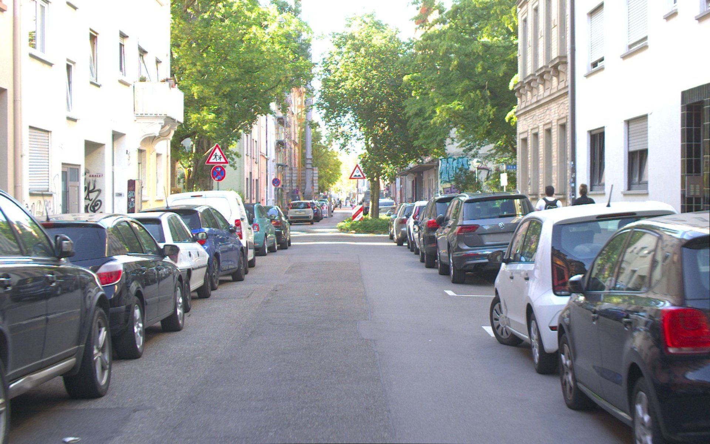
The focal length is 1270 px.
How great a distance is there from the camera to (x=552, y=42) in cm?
3645

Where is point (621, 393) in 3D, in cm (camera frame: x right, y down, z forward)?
(166, 108, 781)

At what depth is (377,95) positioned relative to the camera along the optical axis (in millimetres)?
58097

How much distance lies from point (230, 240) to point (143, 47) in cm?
1677

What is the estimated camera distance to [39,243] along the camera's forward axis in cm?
842

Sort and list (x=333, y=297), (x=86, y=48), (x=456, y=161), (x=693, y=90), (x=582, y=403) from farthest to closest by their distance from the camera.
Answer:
(x=456, y=161)
(x=86, y=48)
(x=693, y=90)
(x=333, y=297)
(x=582, y=403)

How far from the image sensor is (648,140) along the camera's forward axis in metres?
24.8

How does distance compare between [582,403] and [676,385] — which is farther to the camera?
[582,403]

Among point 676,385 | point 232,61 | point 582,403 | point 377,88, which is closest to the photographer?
point 676,385

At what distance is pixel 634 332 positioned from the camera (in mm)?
6846

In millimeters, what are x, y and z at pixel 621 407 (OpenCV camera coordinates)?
(1683, 1178, 7927)

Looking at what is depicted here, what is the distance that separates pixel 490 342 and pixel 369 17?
4844 centimetres

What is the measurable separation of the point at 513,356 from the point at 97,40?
20.5 metres

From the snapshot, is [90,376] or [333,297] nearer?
[90,376]

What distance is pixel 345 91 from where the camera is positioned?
59407 millimetres

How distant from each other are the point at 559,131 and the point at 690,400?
29.6 metres

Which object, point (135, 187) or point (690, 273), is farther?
point (135, 187)

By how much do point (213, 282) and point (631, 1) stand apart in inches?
448

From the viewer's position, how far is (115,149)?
3348 centimetres

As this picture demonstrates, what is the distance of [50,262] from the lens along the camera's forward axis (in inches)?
336

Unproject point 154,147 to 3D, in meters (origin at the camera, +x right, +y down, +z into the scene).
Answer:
(-6.25, -2.21, 39.99)

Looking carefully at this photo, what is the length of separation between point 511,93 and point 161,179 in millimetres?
14330

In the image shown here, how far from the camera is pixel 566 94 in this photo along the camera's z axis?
33.5m
